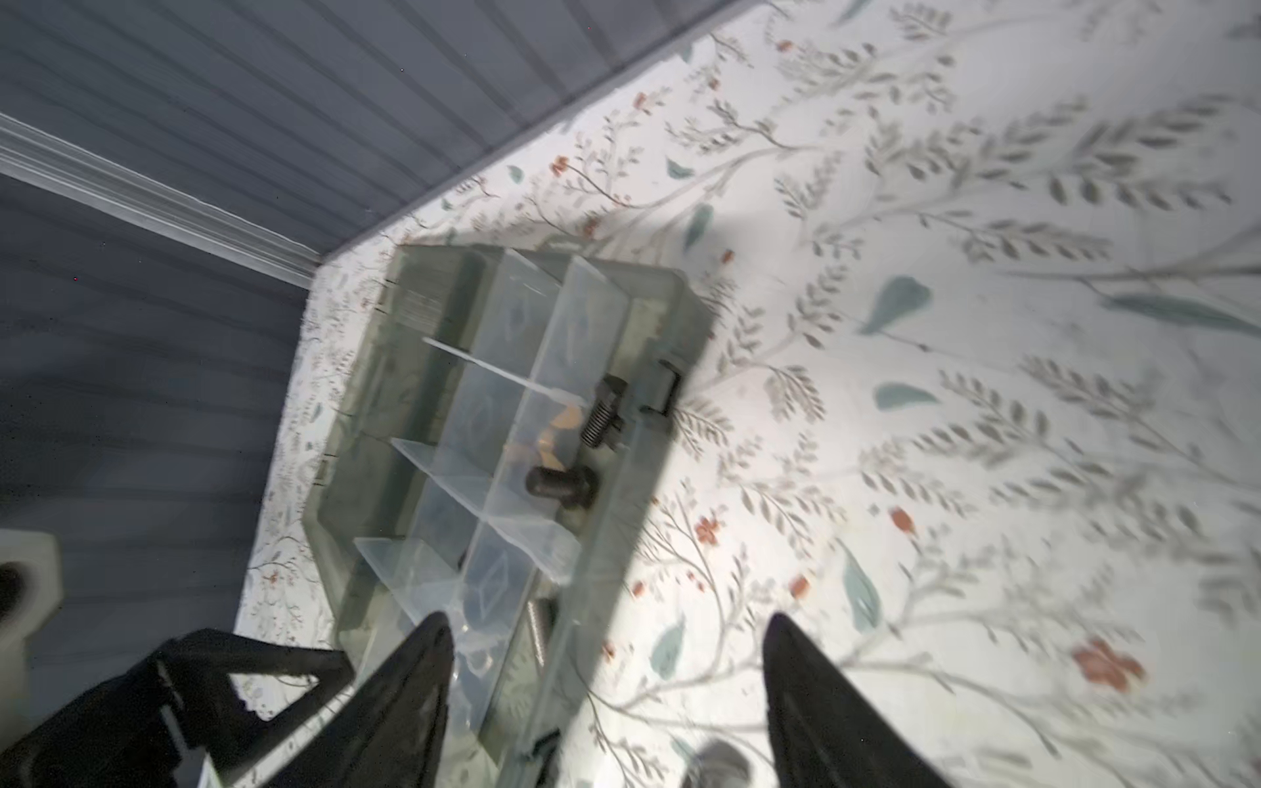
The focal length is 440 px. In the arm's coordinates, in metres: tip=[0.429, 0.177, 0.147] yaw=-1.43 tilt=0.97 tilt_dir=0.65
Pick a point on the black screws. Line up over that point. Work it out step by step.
Black screws: pixel (605, 409)
Spot straight below the gripper: (779, 589)
Gap right in the image ≈ -0.081 m
Gap up in the image ≈ 0.089 m
Image right, in the arm's axes = (cos(yaw), sin(yaw)) = (cos(-1.43), sin(-1.43)) = (0.140, -0.990)
Image up, in the arm's axes = (-sin(yaw), cos(yaw)) = (0.990, 0.140)
Move = gap right × image right + gap up × image up = -0.081 × (0.140, -0.990) + 0.089 × (0.990, 0.140) = (0.077, 0.093) m
Target = tip + move = (0.429, 0.177) + (0.077, 0.093) = (0.506, 0.270) m
Distance to move = √(0.077² + 0.093²) = 0.121 m
Lined up already (within 0.02 m)? 0.121 ≥ 0.02, so no
